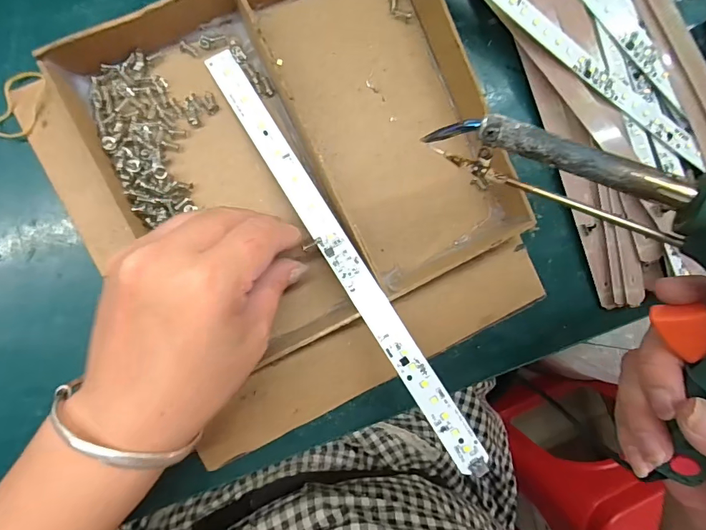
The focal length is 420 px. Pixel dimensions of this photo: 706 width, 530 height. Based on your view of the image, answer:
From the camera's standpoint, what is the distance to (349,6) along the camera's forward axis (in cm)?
26.8

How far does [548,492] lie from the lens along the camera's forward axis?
738 mm

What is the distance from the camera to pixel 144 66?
0.816 ft

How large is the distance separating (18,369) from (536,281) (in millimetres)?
337

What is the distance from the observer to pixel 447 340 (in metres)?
0.285

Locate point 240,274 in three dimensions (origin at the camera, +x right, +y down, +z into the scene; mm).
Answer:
(-46, 4, 172)

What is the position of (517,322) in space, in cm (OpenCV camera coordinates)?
(11.6, 4.1, 29.3)

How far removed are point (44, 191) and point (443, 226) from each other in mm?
251

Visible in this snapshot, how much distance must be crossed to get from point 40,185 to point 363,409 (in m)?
0.246

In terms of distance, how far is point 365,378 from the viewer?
278 millimetres

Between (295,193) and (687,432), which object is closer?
(687,432)

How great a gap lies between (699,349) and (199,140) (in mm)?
281

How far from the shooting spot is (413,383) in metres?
0.233

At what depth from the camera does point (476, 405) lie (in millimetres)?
402

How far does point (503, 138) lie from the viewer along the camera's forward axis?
0.180 metres

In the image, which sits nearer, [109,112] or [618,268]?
[109,112]

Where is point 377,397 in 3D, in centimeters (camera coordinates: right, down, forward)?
(1.6, 8.9, 28.0)

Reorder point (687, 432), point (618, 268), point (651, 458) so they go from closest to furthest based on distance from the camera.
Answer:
1. point (687, 432)
2. point (651, 458)
3. point (618, 268)

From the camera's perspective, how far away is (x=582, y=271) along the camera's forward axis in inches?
11.80

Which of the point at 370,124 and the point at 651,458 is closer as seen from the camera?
the point at 651,458

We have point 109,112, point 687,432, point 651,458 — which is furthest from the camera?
point 109,112

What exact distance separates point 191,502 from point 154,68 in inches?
12.63

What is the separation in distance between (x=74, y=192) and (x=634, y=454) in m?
0.337
